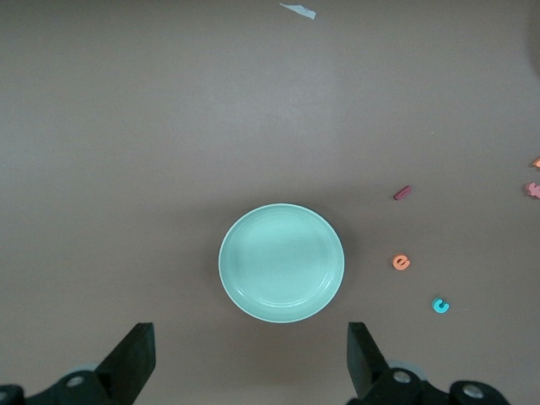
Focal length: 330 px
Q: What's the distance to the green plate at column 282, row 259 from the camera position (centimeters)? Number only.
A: 53.4
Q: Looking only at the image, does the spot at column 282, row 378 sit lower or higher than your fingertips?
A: lower
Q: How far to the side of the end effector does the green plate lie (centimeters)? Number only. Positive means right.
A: 2.5
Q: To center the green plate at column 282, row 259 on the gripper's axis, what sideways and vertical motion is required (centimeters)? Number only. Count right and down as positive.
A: 2.5, 5.7
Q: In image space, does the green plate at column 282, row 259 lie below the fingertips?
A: no
